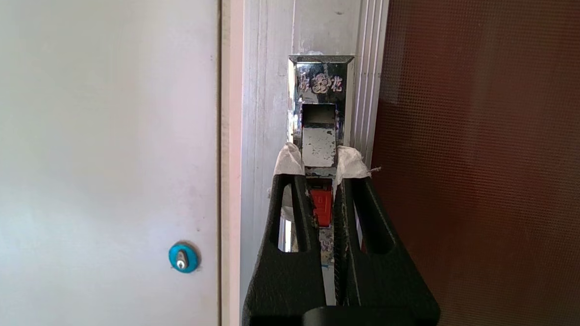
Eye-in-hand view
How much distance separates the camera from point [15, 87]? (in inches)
17.5
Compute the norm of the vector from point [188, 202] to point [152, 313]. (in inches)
7.9
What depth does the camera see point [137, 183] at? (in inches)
17.5
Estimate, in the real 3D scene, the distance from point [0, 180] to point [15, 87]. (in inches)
5.9
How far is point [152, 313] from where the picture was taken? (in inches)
19.1
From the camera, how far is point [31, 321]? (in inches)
20.9
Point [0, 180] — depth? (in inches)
19.0
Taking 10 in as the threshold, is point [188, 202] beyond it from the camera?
yes
